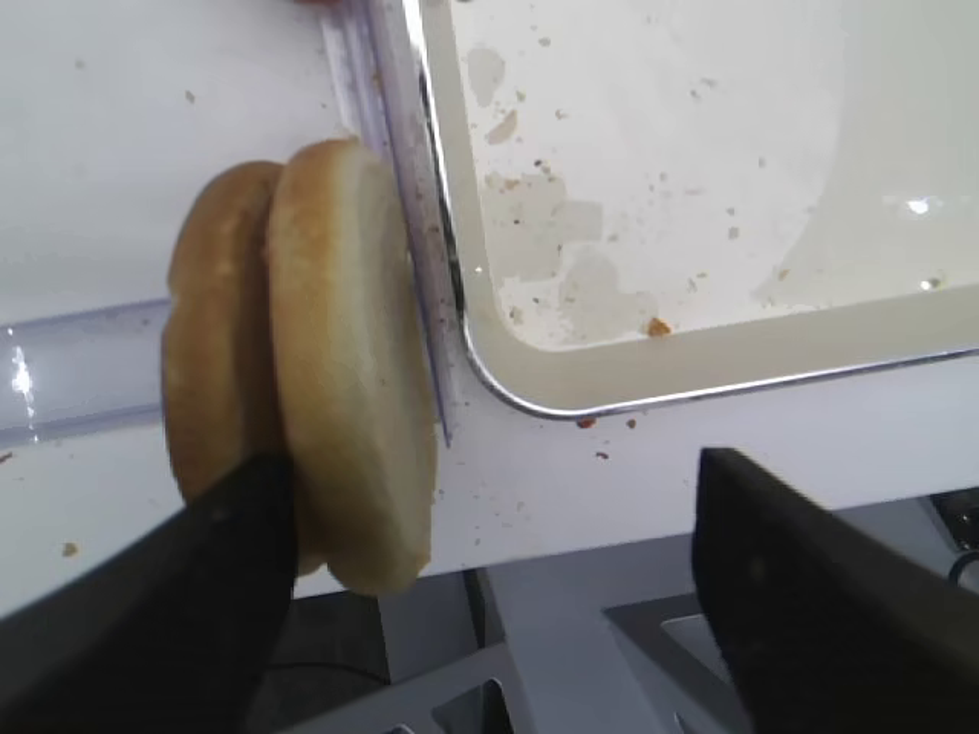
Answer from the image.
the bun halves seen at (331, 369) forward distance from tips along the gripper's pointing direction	5 millimetres
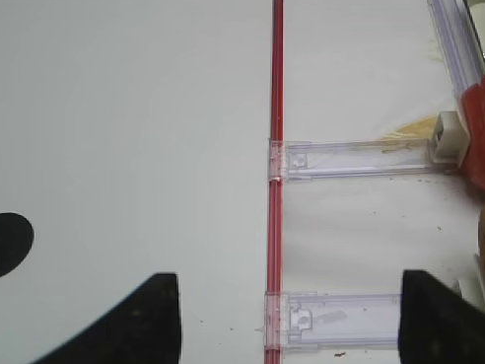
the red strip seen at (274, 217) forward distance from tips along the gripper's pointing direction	243 millimetres
